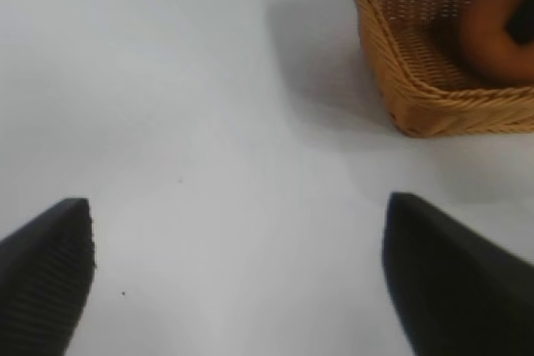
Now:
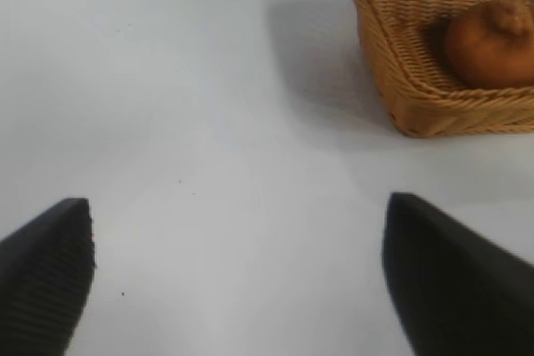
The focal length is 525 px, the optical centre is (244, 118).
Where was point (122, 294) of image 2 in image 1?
[123, 293]
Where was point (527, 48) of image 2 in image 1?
[528, 47]
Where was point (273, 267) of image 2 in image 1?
[273, 267]
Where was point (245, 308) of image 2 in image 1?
[245, 308]
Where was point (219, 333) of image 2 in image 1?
[219, 332]
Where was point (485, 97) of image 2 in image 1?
[485, 97]
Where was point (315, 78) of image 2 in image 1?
[315, 77]
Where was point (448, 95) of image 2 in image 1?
[449, 95]
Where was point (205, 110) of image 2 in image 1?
[205, 110]
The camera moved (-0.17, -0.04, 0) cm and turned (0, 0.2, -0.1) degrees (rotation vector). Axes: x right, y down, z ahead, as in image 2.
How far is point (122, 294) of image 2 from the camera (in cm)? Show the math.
Match in image 1: (123, 293)
Lens distortion: small
Corrected for the turn = (123, 293) rotated by (0, -0.2, 0.1) degrees = (121, 293)
Shift in x = 121 − 122 = -1 px, too small to triangulate
Estimated depth ≈ 36.8 cm
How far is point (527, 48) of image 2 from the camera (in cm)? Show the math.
Match in image 1: (528, 47)
Lens distortion: small
Corrected for the turn = (528, 47) rotated by (0, -0.2, 0.1) degrees = (526, 48)
Shift in x = 526 − 527 = -1 px, too small to triangulate
Estimated depth ≈ 48.1 cm
